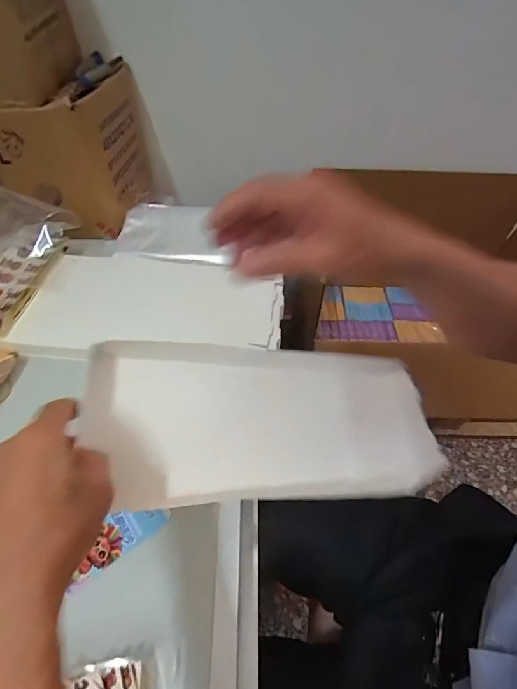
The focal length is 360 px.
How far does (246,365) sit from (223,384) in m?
0.03

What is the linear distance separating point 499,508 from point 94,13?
3.286ft

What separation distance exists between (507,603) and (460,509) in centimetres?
24.3

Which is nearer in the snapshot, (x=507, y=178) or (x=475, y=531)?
(x=475, y=531)

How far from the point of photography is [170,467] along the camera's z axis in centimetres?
32.8

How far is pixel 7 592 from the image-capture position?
0.562ft

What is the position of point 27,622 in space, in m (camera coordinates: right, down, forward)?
(-0.107, 0.129, 0.165)

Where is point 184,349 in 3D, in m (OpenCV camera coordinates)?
(-0.076, 0.006, 0.364)

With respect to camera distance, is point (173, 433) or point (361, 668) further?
point (361, 668)

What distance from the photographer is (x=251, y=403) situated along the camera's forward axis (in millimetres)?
380

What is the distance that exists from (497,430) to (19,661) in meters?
1.45

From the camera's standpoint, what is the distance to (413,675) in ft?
1.21

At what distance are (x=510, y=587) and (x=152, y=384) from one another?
325 mm

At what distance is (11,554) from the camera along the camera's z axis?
0.599ft

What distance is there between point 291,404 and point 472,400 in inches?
25.60

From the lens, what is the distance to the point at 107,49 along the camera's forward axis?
663mm

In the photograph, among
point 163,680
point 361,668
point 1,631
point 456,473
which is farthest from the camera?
point 456,473

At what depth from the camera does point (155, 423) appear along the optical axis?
33.7cm

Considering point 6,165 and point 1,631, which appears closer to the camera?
point 1,631

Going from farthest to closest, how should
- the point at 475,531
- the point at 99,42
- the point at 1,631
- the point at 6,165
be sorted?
the point at 99,42
the point at 6,165
the point at 475,531
the point at 1,631

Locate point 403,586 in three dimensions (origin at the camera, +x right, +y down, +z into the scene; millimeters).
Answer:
(171, 285, 420)

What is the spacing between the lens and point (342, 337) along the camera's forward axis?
105.6 centimetres

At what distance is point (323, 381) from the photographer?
403 mm
